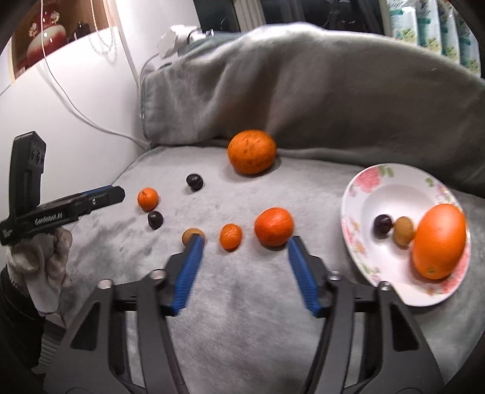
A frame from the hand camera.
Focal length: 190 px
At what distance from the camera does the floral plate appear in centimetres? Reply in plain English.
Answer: The floral plate lies at roughly 18 centimeters from the camera.
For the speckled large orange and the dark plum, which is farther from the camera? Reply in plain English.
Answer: Between the speckled large orange and the dark plum, the greater distance from the camera belongs to the speckled large orange.
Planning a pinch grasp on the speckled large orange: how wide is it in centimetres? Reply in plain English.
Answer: To grasp the speckled large orange, the gripper must open about 7 centimeters.
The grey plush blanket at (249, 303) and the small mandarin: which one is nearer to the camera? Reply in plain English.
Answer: The nearer to the camera, of the grey plush blanket and the small mandarin, is the grey plush blanket.
